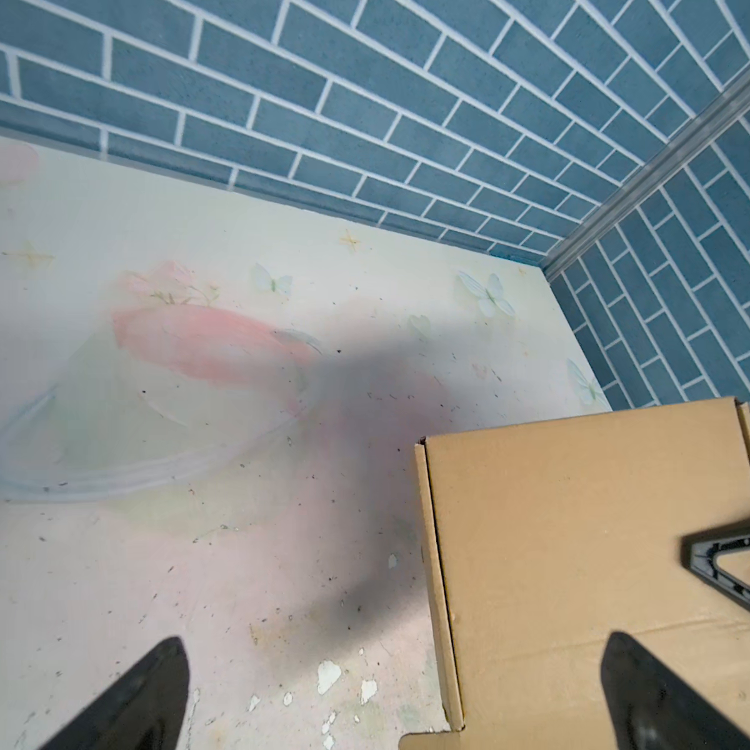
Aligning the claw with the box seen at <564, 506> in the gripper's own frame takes 101mm right and 66mm down.
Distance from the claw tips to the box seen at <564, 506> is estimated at 176mm.
